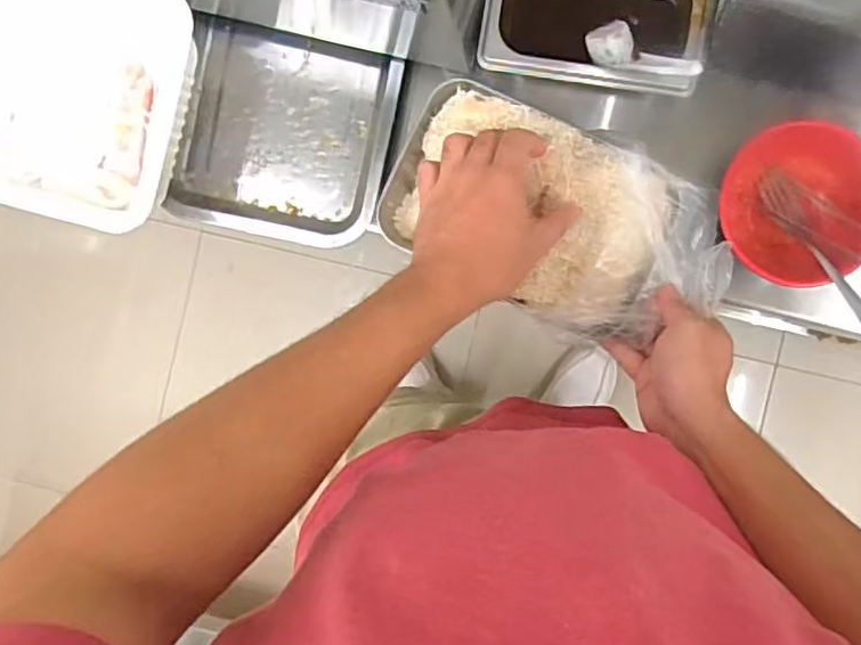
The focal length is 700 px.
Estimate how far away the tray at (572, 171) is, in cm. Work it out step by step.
Edge pixels: (387, 191), (657, 325)
True size ≈ 24.7 cm
Apparent size = sqrt((657 - 387)^2 + (325 - 191)^2) = 301 px
Distance from the camera = focal length * true size / apparent size = 700 * 24.7 / 301 = 57.4 cm
